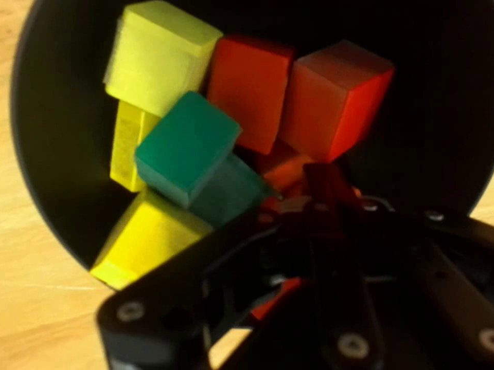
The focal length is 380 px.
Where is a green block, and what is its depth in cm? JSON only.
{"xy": [186, 141], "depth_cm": 14.2}
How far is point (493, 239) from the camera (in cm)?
10.4
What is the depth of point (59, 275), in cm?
22.1
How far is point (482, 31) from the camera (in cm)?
12.7
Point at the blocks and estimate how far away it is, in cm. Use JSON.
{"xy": [250, 94], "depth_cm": 15.6}
